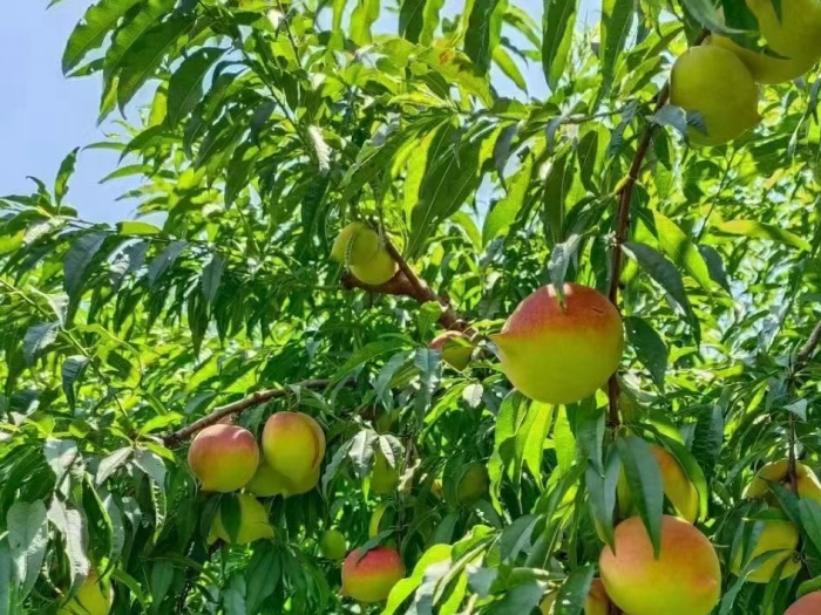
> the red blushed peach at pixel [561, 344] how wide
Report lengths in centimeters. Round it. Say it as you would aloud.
seven centimetres
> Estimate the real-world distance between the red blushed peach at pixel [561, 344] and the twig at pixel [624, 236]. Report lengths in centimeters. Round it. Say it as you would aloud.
eight centimetres
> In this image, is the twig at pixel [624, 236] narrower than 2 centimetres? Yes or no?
yes
